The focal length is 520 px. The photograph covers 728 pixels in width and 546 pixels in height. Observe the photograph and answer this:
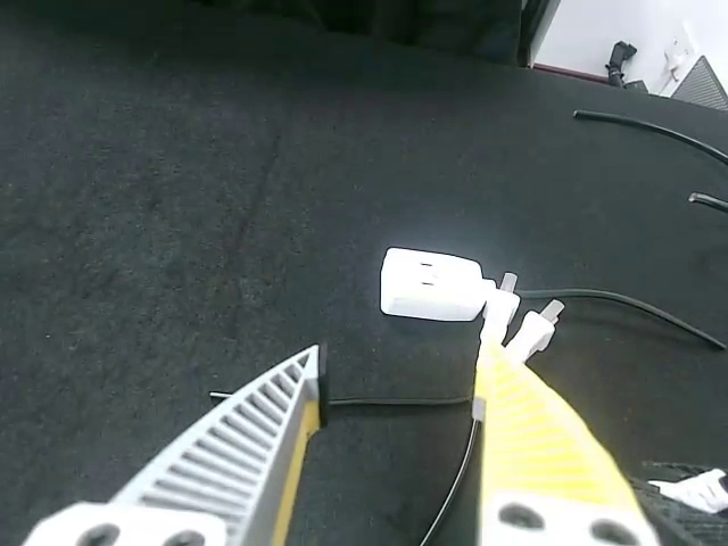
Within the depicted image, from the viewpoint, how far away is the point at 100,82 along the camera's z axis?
1.086 feet

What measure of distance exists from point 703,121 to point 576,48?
1.196 metres

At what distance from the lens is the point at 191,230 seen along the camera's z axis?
0.271 meters

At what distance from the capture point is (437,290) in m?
0.246

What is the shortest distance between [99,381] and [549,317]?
0.203 metres

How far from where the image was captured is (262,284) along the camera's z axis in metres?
0.257

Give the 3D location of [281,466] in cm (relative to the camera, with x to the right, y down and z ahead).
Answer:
(-1.3, 3.6, 9.4)

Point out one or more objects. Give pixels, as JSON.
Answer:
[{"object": "thin black cord", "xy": [388, 402]}]

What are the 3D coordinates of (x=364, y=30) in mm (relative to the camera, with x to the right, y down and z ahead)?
(10, -190, 414)

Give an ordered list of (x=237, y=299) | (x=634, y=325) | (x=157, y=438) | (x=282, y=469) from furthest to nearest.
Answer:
(x=634, y=325) → (x=237, y=299) → (x=157, y=438) → (x=282, y=469)

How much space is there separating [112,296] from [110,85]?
0.530ft

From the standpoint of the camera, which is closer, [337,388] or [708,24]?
[337,388]

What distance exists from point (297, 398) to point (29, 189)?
0.795ft

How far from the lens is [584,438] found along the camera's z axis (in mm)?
91

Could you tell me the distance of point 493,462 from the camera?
3.60 inches

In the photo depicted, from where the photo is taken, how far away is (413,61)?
0.392 metres

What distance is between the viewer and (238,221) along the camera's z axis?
279 millimetres

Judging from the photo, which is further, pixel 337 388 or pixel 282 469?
pixel 337 388
